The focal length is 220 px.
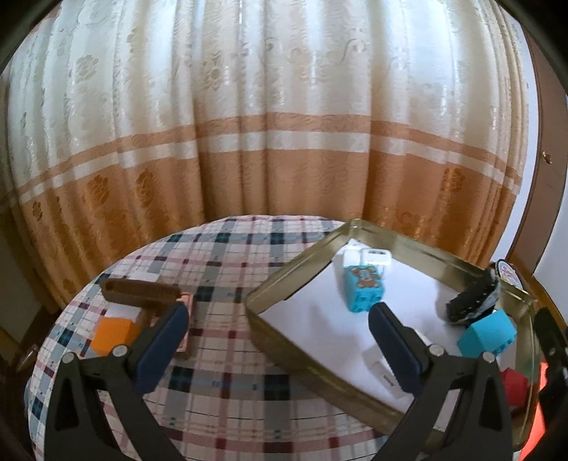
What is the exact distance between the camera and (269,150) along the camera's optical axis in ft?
1.17

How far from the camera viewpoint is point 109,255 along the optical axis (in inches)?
18.84

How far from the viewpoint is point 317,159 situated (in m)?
0.36

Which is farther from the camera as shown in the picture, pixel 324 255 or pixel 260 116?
pixel 260 116

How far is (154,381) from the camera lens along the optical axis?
0.205 ft

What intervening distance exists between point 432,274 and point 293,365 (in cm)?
20.6

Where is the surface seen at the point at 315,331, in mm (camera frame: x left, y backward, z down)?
(-35, -187, 82)

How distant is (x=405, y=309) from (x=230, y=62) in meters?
0.45

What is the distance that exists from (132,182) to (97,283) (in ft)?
0.75

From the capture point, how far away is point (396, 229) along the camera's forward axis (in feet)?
1.74

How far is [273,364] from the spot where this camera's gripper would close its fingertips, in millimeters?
80

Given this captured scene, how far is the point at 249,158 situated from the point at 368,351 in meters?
0.35

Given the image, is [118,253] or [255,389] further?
[118,253]

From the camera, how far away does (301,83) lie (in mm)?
294

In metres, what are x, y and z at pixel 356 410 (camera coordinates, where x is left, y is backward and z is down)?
(-0.053, -0.108, 0.114)

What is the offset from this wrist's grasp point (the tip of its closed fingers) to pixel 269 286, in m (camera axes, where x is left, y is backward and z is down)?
(0.007, -0.060, 0.004)

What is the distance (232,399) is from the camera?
13.7 centimetres

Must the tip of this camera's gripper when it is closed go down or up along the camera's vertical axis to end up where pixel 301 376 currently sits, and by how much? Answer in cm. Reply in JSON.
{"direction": "down", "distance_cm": 6.5}

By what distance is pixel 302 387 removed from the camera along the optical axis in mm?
148

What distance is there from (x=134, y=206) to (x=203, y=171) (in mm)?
172

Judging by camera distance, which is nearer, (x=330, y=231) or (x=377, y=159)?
(x=330, y=231)

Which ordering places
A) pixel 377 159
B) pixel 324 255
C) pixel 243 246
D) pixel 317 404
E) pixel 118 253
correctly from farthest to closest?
pixel 118 253 > pixel 377 159 > pixel 243 246 > pixel 324 255 > pixel 317 404

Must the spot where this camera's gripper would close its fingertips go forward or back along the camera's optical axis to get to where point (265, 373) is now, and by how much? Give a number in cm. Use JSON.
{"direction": "forward", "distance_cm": 2.9}

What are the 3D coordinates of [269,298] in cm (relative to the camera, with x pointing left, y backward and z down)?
(0.8, -19.8, 5.2)

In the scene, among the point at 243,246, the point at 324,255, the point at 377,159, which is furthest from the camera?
the point at 377,159

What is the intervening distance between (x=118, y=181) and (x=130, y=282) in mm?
428

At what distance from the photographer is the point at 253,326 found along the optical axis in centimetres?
16.2
